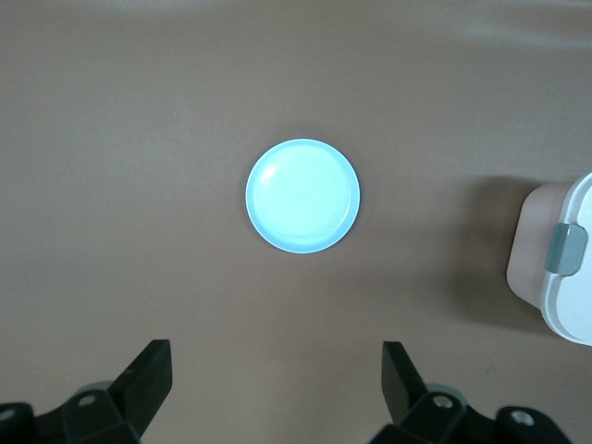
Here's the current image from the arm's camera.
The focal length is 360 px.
Prompt: Does the width of the light blue plate located at [302, 195] exceed 500 millimeters?
A: No
B: Yes
Response: A

